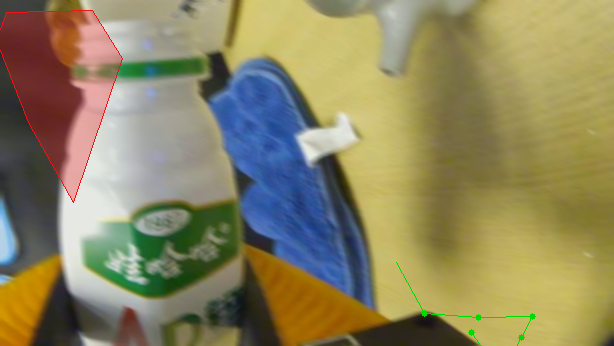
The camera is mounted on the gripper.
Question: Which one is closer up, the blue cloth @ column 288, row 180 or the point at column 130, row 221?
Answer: The point at column 130, row 221.

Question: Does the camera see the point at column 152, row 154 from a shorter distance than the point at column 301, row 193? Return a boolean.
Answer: True

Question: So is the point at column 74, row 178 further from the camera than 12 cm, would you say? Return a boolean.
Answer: False

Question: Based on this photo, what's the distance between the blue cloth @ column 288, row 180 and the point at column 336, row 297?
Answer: About 25 cm.

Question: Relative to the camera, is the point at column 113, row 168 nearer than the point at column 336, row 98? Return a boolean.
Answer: True

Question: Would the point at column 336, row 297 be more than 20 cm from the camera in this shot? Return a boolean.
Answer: False

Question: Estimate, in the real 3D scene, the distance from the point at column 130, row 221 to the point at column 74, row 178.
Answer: About 2 cm.

